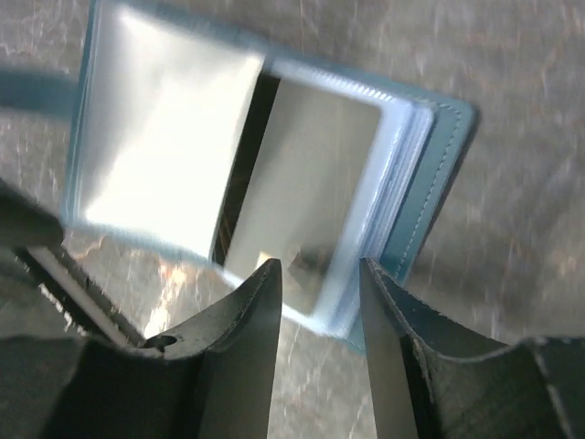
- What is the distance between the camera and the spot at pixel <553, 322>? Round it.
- Around 12 centimeters.
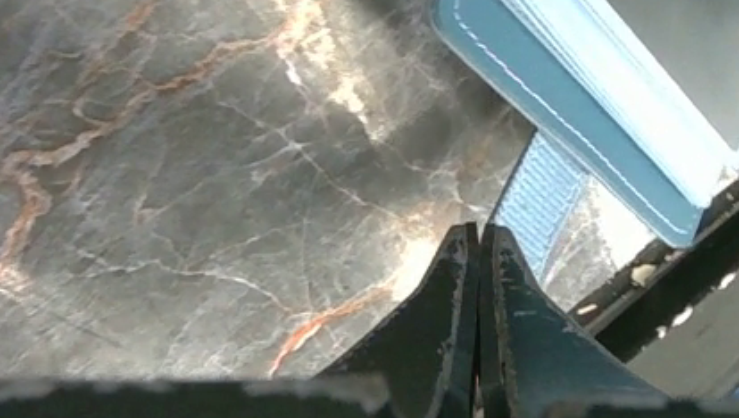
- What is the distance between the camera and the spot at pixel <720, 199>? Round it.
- Around 24 centimeters.
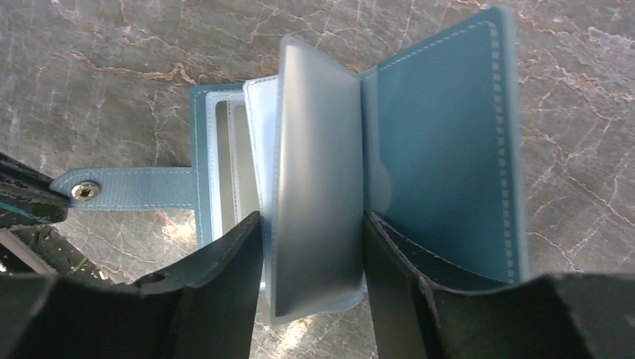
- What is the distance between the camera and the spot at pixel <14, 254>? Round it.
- Around 18 centimeters.
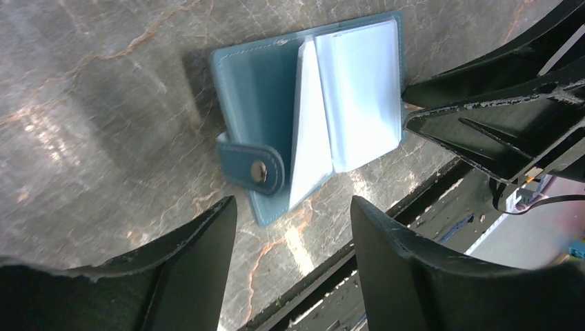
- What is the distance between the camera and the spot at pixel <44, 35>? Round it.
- Around 13 centimeters.
